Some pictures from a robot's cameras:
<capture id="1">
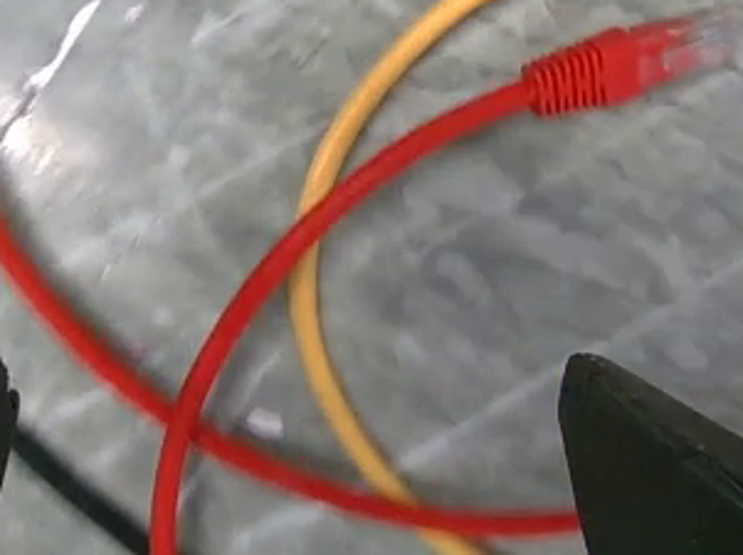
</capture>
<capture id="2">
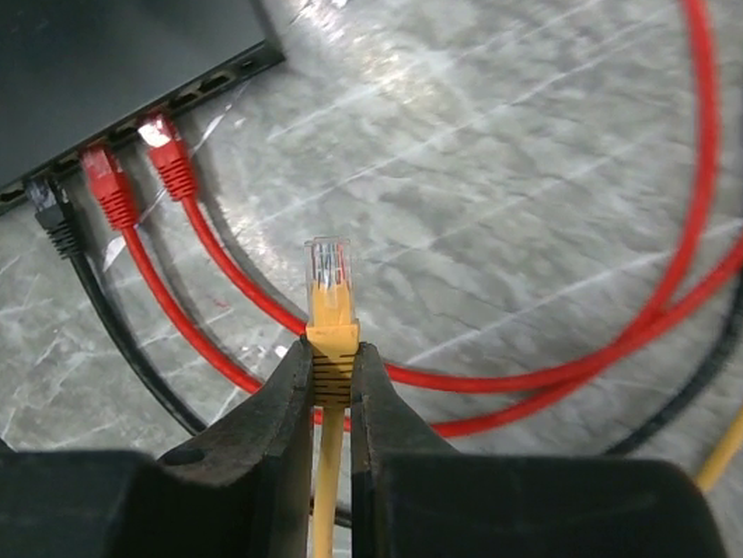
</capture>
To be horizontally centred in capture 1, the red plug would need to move left.
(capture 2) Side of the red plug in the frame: left.
